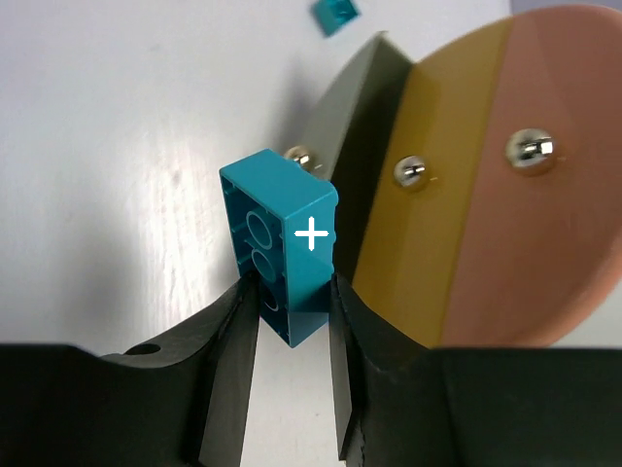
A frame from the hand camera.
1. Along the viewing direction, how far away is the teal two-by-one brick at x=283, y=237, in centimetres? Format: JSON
{"result_cm": 10.7}
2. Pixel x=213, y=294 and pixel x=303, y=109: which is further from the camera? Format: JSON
{"result": "pixel x=303, y=109"}
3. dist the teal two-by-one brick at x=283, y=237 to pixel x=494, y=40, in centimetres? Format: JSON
{"result_cm": 21.8}
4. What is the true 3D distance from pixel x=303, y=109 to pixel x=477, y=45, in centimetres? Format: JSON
{"result_cm": 16.0}
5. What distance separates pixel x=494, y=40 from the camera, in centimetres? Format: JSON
{"result_cm": 23.7}
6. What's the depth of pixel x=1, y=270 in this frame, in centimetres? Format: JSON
{"result_cm": 23.9}
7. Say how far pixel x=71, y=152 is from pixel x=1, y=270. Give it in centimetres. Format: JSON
{"result_cm": 8.8}
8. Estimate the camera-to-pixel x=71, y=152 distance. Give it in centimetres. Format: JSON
{"result_cm": 26.1}
